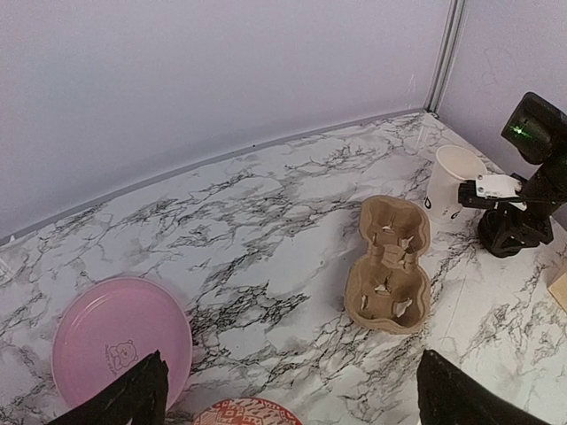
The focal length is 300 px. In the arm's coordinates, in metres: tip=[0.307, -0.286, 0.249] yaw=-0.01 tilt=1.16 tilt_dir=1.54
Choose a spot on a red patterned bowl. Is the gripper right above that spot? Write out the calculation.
Red patterned bowl: at (249, 411)
Going straight down, the gripper lands at: (284, 414)
Gap right in the picture ~ -0.034 m
Gap up in the picture ~ 0.004 m
Picture right, in the arm's axes = (cos(yaw), sin(yaw)) = (cos(-0.01), sin(-0.01)) = (1.000, -0.010)
Picture up, in the arm's axes = (-sin(yaw), cos(yaw)) = (0.010, 1.000)
Move = gap right * picture right + gap up * picture up = -0.034 * (1.000, -0.010) + 0.004 * (0.010, 1.000) = (-0.034, 0.004) m
Goal = tip + move = (0.307, -0.286) + (-0.034, 0.004) = (0.273, -0.282) m
Distance to move = sqrt((-0.034)**2 + 0.004**2) = 0.034 m
Lined up (within 0.02 m)? 0.034 >= 0.02, so no
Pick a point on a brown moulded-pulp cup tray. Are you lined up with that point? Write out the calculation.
Brown moulded-pulp cup tray: at (388, 287)
Going straight down, the gripper lands at: (284, 414)
Gap right in the picture ~ 0.137 m
Gap up in the picture ~ 0.160 m
Picture right, in the arm's axes = (cos(yaw), sin(yaw)) = (cos(-0.01), sin(-0.01)) = (1.000, -0.010)
Picture up, in the arm's axes = (-sin(yaw), cos(yaw)) = (0.010, 1.000)
Move = gap right * picture right + gap up * picture up = 0.137 * (1.000, -0.010) + 0.160 * (0.010, 1.000) = (0.139, 0.159) m
Goal = tip + move = (0.307, -0.286) + (0.139, 0.159) = (0.446, -0.127) m
Distance to move = sqrt(0.139**2 + 0.159**2) = 0.211 m
Lined up (within 0.02 m)? 0.211 >= 0.02, so no
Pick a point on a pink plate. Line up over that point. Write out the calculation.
Pink plate: at (125, 319)
Going straight down, the gripper lands at: (284, 414)
Gap right in the picture ~ -0.207 m
Gap up in the picture ~ 0.104 m
Picture right, in the arm's axes = (cos(yaw), sin(yaw)) = (cos(-0.01), sin(-0.01)) = (1.000, -0.010)
Picture up, in the arm's axes = (-sin(yaw), cos(yaw)) = (0.010, 1.000)
Move = gap right * picture right + gap up * picture up = -0.207 * (1.000, -0.010) + 0.104 * (0.010, 1.000) = (-0.206, 0.106) m
Goal = tip + move = (0.307, -0.286) + (-0.206, 0.106) = (0.101, -0.180) m
Distance to move = sqrt((-0.206)**2 + 0.106**2) = 0.232 m
Lined up to begin with (within 0.02 m)? 0.232 >= 0.02, so no
